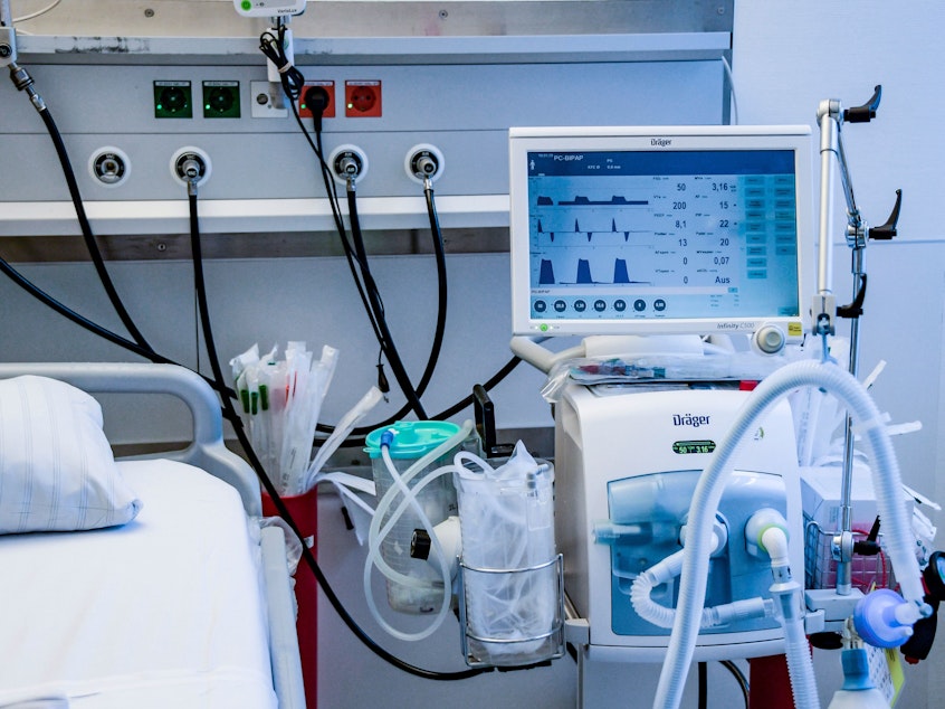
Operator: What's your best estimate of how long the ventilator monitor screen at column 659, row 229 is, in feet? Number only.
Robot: 1.3
